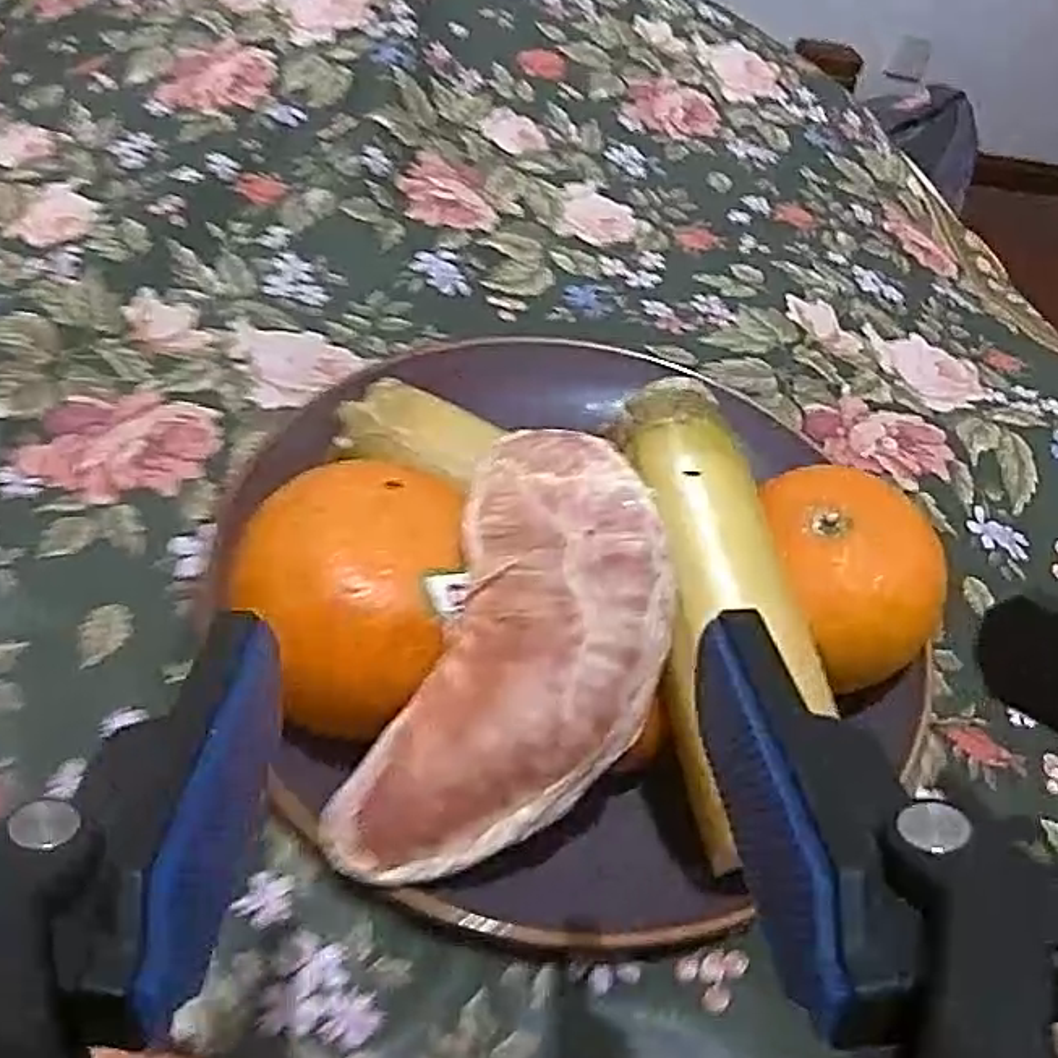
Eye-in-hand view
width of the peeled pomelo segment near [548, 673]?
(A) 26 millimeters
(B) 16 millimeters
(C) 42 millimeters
C
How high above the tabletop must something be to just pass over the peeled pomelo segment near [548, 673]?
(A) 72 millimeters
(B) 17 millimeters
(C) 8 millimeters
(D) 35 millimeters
A
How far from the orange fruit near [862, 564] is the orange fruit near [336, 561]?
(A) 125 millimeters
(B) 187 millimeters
A
